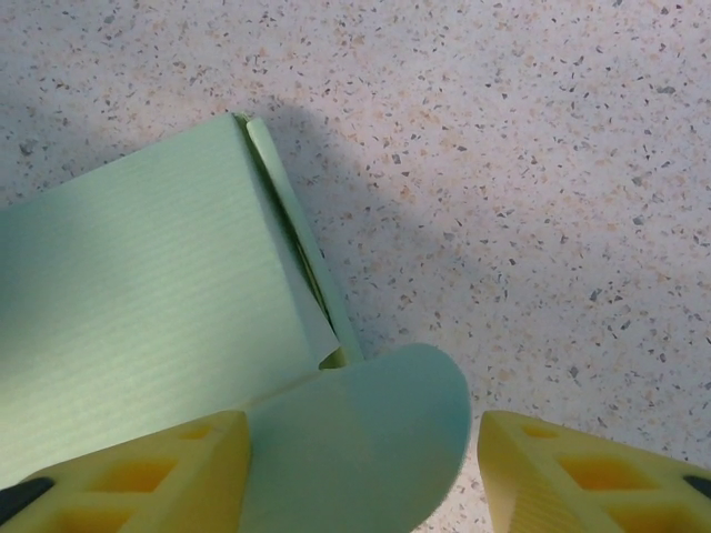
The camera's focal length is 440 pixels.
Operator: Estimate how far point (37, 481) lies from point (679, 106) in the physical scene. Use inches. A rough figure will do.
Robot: Roughly 10 inches in a straight line.
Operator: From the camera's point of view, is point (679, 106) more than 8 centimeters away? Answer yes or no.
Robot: yes
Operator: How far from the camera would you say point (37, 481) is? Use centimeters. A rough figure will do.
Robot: The camera is 6 centimeters from point (37, 481).
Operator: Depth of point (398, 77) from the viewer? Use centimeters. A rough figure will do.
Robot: Somewhere near 19 centimeters.
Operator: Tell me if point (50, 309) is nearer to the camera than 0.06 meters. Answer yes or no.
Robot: no
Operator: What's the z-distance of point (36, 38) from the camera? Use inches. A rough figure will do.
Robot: 8 inches.
